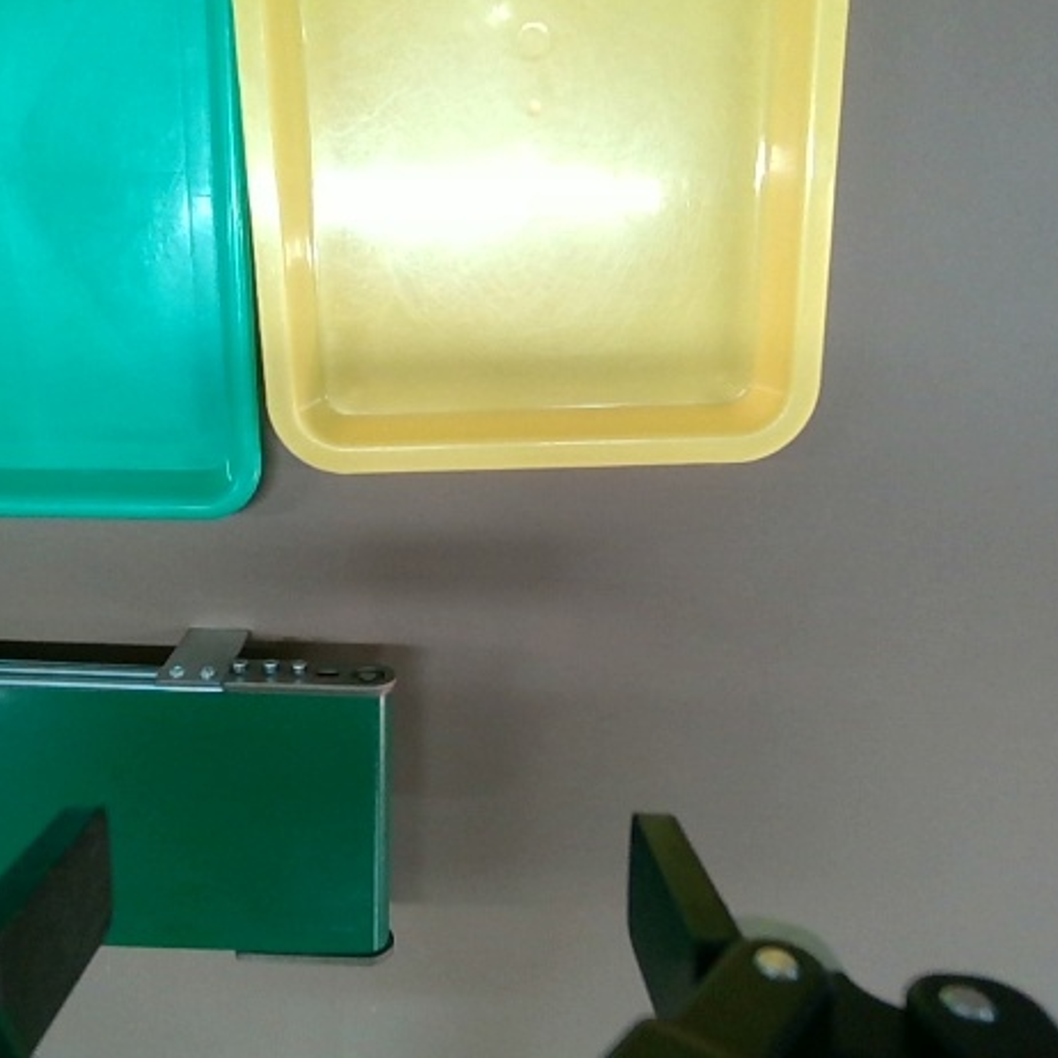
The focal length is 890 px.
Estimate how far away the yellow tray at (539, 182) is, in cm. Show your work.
True size: about 26.4 cm
Opposite edges: (253, 215), (830, 215)
Apparent size = 830 - 253 = 577 px
Distance from the camera = focal length * true size / apparent size = 890 * 26.4 / 577 = 40.7 cm
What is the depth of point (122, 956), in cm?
54.6
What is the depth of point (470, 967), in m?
0.54
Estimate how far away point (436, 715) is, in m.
0.50
